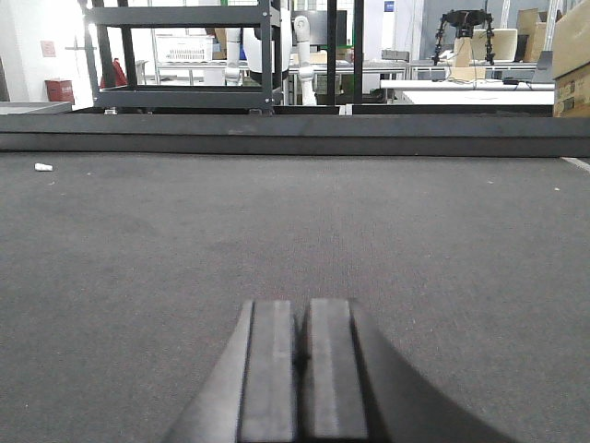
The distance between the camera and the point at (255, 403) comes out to 8 cm.
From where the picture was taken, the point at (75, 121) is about 96 cm away.
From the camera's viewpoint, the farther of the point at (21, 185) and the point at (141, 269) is the point at (21, 185).
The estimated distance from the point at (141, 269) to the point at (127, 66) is 159 cm.
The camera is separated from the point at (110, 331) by 38 cm.
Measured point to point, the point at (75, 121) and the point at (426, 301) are 84 cm apart.
